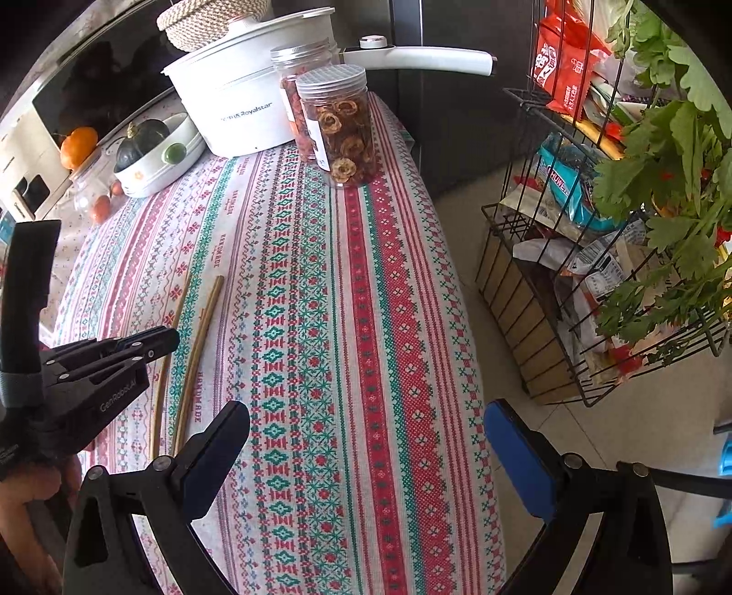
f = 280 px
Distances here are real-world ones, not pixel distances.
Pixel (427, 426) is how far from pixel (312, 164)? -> 29.0 cm
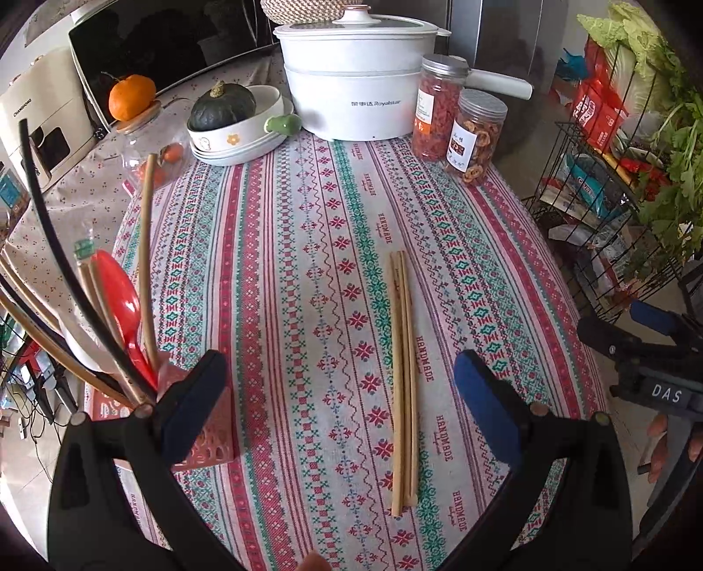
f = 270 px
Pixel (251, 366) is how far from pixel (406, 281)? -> 15.9 cm
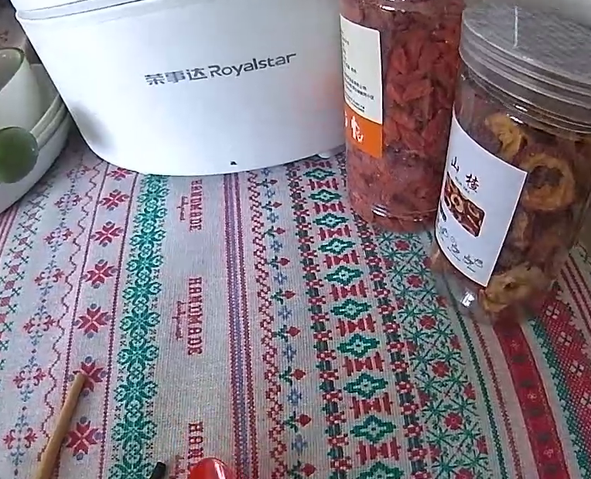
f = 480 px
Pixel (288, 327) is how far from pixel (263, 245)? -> 4.8 cm
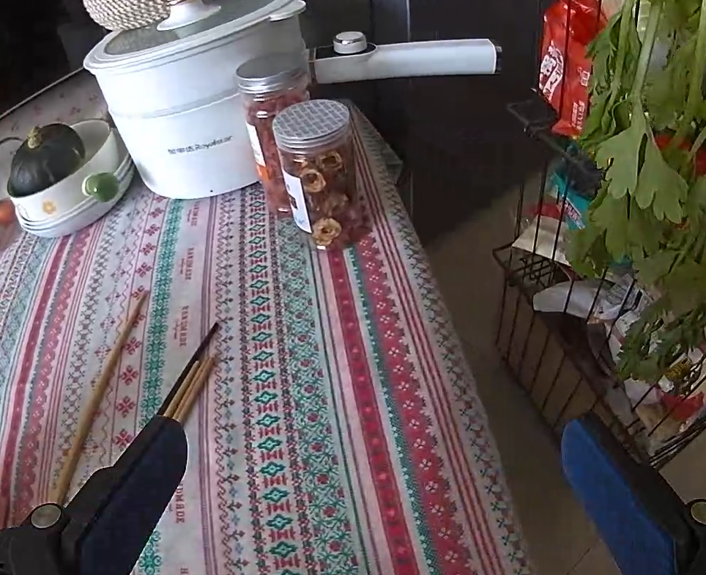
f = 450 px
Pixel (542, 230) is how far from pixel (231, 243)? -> 30.7 cm
